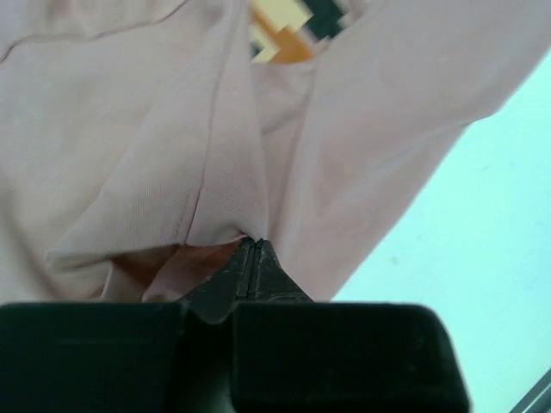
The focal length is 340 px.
Along the camera's viewing axis, the spot at pixel (200,108) is 0.158 metres out.
Along the camera's viewing axis, the spot at pixel (424,37) is 0.214 metres out.
Along the camera's viewing axis, the spot at pixel (472,260) is 0.262 metres out.
